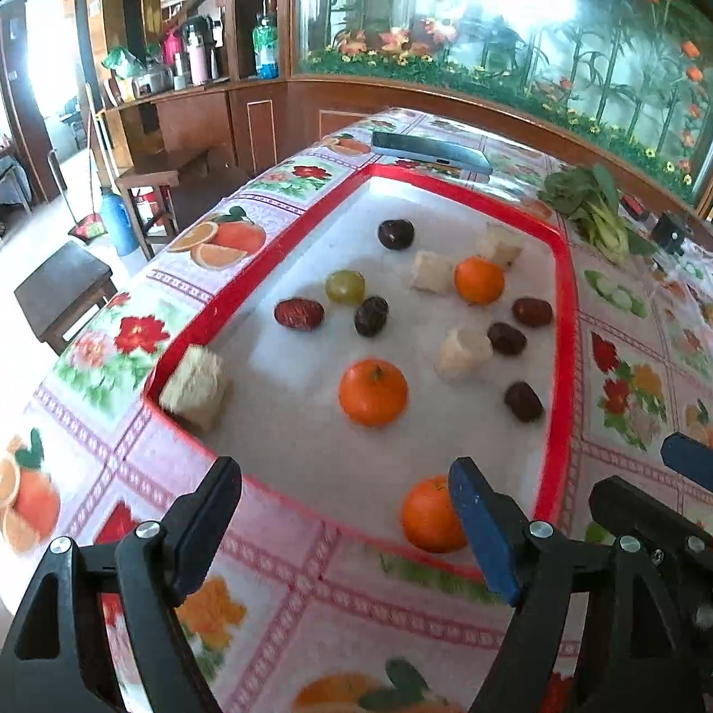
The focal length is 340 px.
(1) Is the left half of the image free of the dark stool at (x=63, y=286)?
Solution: no
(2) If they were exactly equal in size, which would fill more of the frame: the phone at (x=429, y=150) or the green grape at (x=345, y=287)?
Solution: the green grape
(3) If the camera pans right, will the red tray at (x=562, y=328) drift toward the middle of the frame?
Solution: yes
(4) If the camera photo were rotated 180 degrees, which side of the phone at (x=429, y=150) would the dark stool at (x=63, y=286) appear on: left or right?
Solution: right
